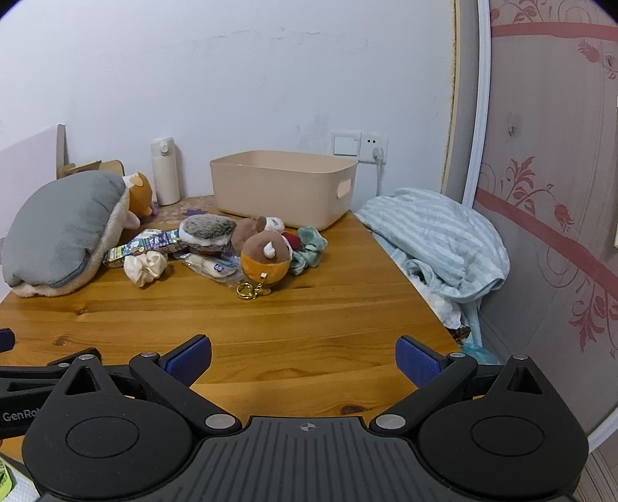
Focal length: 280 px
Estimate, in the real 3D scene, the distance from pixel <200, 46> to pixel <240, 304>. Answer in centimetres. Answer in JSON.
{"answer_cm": 66.9}
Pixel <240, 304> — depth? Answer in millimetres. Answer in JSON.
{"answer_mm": 353}
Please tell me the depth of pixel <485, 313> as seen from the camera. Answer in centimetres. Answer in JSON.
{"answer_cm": 73.5}
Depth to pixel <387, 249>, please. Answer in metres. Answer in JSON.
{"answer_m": 0.586}
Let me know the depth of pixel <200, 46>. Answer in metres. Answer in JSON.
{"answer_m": 0.535}
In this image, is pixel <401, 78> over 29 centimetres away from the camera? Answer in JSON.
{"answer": true}
